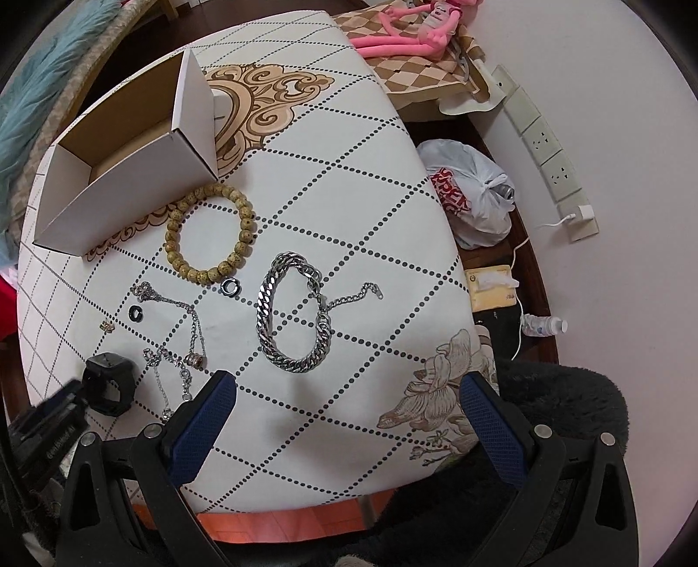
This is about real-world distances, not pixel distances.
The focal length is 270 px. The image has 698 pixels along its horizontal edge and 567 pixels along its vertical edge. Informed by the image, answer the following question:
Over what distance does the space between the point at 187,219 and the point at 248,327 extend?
3.94 inches

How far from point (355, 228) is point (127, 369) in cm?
20.9

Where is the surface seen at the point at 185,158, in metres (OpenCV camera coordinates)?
(-0.107, -0.092, 0.138)

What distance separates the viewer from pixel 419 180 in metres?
0.185

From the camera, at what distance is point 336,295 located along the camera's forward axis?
17.5cm

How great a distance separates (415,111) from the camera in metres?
0.511

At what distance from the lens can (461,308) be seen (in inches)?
6.92

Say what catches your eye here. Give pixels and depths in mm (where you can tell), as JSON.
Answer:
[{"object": "silver chain bracelet", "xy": [292, 309]}, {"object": "plastic bag", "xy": [473, 192], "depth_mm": 466}, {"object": "pink plush toy", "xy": [436, 41]}, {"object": "wooden bead bracelet", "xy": [209, 233]}, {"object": "open white cardboard box", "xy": [127, 161]}]

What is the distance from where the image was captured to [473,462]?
155 mm

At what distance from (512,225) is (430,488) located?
662 millimetres

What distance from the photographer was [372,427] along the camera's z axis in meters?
0.167

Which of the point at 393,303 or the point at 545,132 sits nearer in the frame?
the point at 393,303

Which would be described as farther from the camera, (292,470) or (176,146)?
(292,470)

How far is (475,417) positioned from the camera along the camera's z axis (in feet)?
0.302

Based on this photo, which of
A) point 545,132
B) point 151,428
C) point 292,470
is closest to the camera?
point 151,428

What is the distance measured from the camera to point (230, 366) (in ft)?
0.551

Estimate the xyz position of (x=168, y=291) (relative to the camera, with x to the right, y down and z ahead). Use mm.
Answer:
(-135, -4, 171)

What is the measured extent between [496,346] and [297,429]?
1.898 feet
